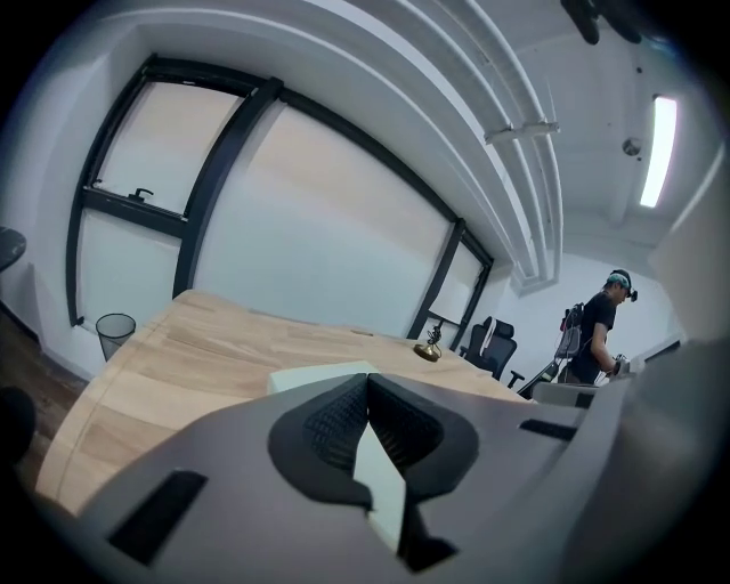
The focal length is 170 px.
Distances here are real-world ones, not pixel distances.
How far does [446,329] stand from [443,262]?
79.4cm

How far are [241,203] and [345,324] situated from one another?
36.66 inches

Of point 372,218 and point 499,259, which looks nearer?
point 372,218

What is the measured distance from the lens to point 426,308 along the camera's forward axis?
4.642ft

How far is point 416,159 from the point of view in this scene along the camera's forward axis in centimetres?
87.3

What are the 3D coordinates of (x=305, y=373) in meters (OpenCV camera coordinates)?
(-0.103, 0.137, 0.269)

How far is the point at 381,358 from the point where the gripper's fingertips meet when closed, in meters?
0.502

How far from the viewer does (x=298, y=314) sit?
98.0 centimetres

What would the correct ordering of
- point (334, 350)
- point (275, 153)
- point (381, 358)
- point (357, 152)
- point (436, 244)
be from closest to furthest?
point (334, 350), point (381, 358), point (275, 153), point (357, 152), point (436, 244)

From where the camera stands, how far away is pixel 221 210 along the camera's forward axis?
2.125 ft

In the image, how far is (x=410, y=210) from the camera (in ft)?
3.704

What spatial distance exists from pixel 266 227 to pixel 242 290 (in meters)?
0.352

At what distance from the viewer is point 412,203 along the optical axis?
1.122 meters

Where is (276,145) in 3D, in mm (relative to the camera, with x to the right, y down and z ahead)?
(-454, -758, 661)

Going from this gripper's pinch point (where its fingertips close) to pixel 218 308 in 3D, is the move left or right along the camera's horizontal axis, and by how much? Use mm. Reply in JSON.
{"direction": "left", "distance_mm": 438}

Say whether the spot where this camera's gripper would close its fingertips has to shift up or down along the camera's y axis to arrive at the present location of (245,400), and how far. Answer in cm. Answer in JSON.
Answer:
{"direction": "down", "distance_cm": 12.0}

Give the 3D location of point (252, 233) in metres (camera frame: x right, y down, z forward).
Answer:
(-0.566, -0.302, 0.750)

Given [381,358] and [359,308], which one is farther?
[359,308]

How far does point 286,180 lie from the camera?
2.453 feet

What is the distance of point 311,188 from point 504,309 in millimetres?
2308

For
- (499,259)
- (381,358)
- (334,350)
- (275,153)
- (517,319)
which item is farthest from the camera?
(517,319)

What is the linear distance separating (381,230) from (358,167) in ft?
1.371

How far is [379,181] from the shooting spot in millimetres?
970

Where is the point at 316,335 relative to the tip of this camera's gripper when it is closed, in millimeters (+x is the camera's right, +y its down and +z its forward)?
(-169, 88, 439)

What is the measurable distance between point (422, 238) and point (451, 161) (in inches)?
22.78

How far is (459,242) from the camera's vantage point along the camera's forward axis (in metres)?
1.356

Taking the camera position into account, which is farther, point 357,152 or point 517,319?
point 517,319
